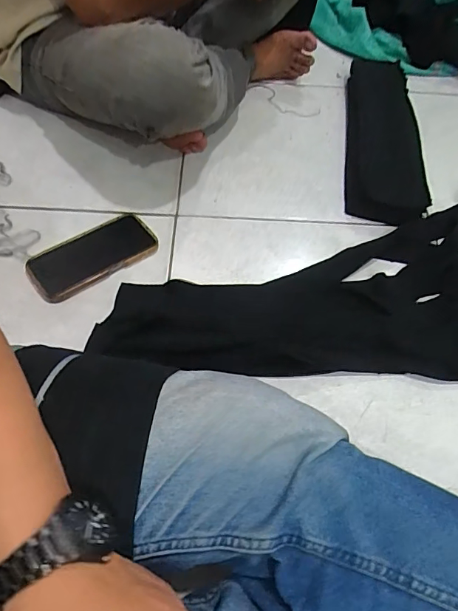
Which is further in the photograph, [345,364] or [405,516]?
[345,364]

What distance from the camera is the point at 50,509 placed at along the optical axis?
25.4 centimetres

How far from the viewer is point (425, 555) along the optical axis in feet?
0.953

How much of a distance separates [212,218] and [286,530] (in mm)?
469

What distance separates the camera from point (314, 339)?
536 mm

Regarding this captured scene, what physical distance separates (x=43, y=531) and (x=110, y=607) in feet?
0.180

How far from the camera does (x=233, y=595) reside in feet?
1.059

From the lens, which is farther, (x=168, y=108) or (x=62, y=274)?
(x=62, y=274)

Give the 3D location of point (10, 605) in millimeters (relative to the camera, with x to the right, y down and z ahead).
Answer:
(-114, 157, 232)

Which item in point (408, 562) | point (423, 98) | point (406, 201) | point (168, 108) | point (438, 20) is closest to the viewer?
point (408, 562)

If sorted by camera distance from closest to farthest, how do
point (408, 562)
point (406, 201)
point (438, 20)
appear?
point (408, 562) → point (406, 201) → point (438, 20)

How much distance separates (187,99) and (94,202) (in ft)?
0.795

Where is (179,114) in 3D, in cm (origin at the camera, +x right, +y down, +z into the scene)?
(-5.6, -21.9, 50.5)

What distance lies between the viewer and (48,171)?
2.284ft

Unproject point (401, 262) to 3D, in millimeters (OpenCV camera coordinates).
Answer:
(241, -60, 615)

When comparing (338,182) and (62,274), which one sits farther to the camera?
(338,182)

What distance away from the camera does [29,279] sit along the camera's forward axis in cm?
58.0

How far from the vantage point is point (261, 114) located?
79.6cm

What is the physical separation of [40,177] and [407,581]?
0.688m

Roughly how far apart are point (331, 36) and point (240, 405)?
2.983 ft

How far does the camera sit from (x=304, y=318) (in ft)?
1.804

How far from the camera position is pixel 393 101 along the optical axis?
0.813 m

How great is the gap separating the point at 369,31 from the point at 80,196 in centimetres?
67.0
